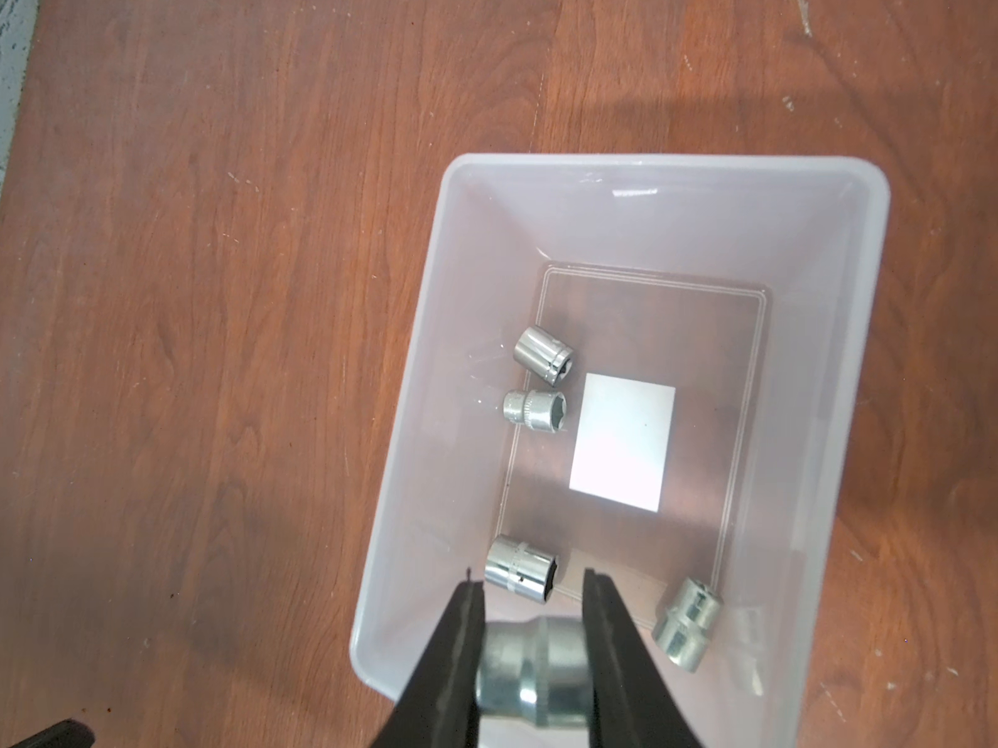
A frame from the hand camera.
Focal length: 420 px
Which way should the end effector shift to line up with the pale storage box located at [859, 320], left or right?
Right
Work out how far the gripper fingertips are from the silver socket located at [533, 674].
2.5 cm
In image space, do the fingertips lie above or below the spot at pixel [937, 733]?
Above
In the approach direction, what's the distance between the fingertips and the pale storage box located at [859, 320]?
2.1 cm
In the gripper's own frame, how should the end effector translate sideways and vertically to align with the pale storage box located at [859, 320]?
6.7 cm to the right / 5.6 cm up
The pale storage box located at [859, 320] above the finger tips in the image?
Yes
